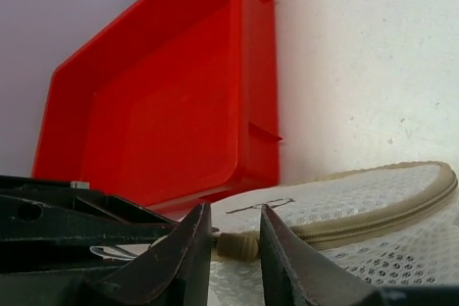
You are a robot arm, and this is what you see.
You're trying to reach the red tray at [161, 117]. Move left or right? That's left.
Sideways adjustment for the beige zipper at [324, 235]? 4 cm right, approximately.
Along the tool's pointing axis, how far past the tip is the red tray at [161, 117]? Something like 31 cm.
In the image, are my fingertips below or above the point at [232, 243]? The fingertips appear above the point at [232, 243] in the image.
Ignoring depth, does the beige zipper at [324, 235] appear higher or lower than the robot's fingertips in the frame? The beige zipper at [324, 235] is lower in the frame.
